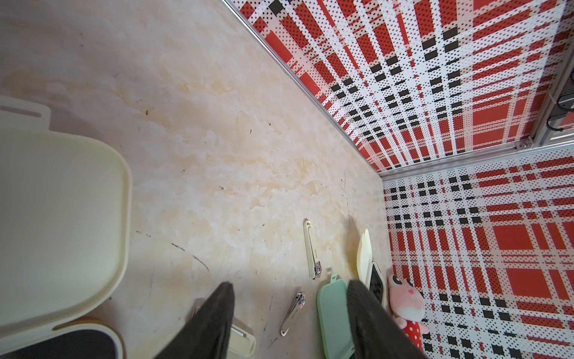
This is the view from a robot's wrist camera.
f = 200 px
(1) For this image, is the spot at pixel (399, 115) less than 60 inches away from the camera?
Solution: Yep
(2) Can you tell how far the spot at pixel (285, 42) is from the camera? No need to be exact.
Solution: 16 inches
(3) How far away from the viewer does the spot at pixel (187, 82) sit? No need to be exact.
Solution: 9 inches
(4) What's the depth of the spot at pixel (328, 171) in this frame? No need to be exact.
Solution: 18 inches
